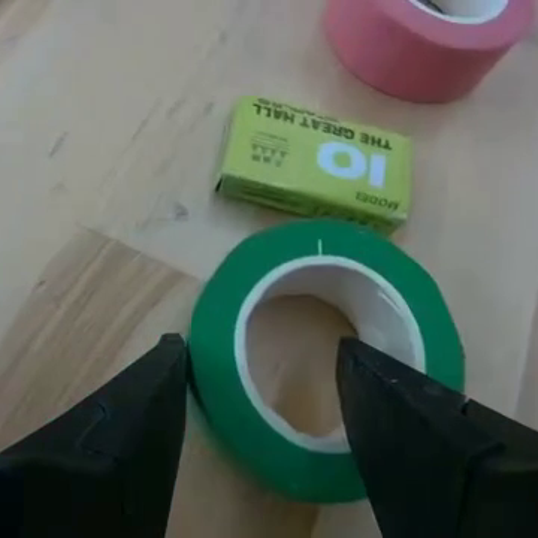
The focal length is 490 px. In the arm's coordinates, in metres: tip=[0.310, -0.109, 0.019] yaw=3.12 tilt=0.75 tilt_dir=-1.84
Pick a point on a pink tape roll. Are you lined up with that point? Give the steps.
Pink tape roll: at (419, 47)
Going straight down, the gripper lands at: (247, 368)
Gap right in the picture: about 0.050 m
Gap up in the picture: about 0.095 m
Picture right, in the arm's axes = (cos(yaw), sin(yaw)) = (cos(3.12), sin(3.12)) = (-1.000, 0.022)
Picture up, in the arm's axes = (-sin(yaw), cos(yaw)) = (-0.022, -1.000)
Move = gap right * picture right + gap up * picture up = 0.050 * (-1.000, 0.022) + 0.095 * (-0.022, -1.000) = (-0.052, -0.094) m
Target = tip + move = (0.310, -0.109) + (-0.052, -0.094) = (0.258, -0.203) m
Length of the move = sqrt((-0.052)^2 + (-0.094)^2) = 0.107 m
Lined up (within 0.02 m)? 0.107 >= 0.02, so no
